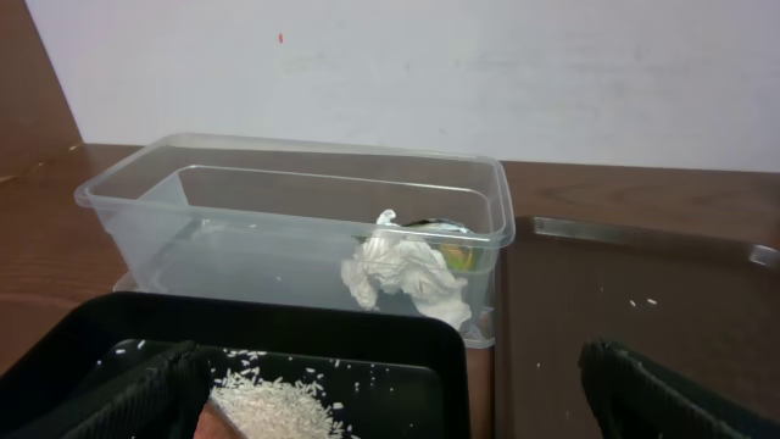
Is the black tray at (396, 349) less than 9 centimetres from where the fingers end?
No
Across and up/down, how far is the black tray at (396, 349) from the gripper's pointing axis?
Right: 0.3 centimetres, then down: 13.6 centimetres
